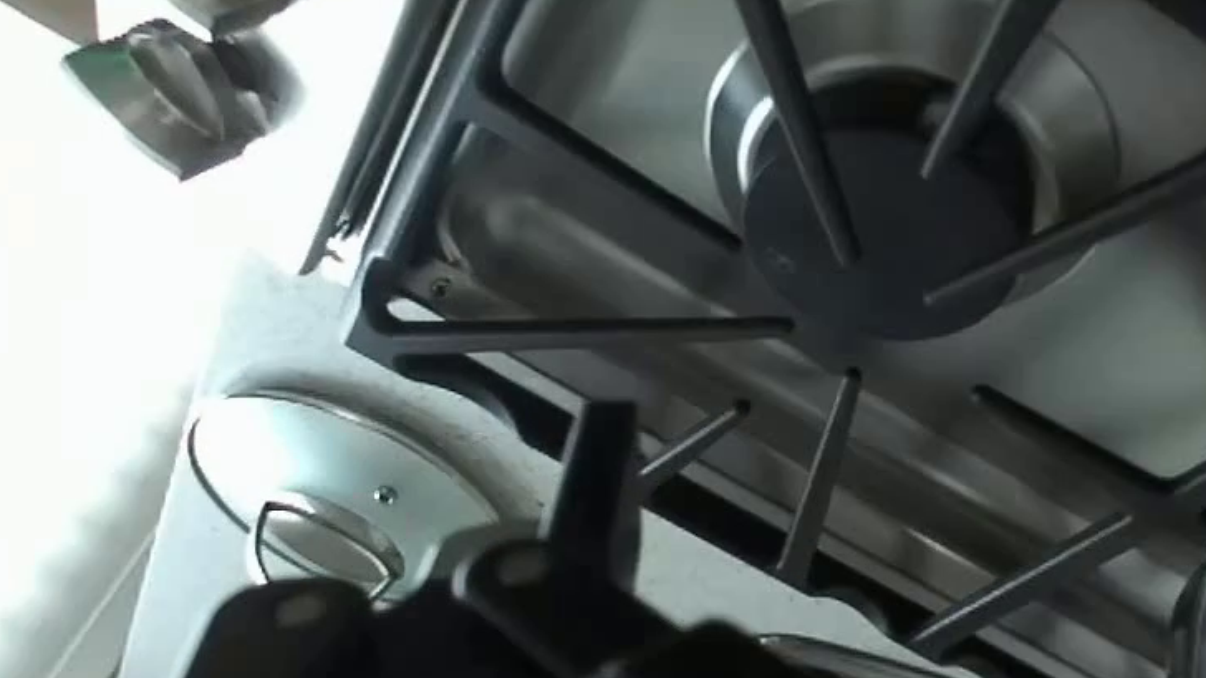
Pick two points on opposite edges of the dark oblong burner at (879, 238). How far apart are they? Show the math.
Actual size ~ 8.2 cm
Edges: (858, 333), (916, 76)
Size in pixels = sqrt((916 - 858)**2 + (333 - 76)**2) = 263 px
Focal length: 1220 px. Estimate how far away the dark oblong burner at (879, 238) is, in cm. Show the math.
Distance from the camera = focal length * actual size / size in pixels = 1220 * 8.2 / 263 = 38.0 cm
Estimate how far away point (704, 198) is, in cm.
43.2
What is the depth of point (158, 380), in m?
1.197
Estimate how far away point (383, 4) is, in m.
0.337
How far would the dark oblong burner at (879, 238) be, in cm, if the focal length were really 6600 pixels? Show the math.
Distance from the camera = focal length * actual size / size in pixels = 6600 * 8.2 / 263 = 205.8 cm
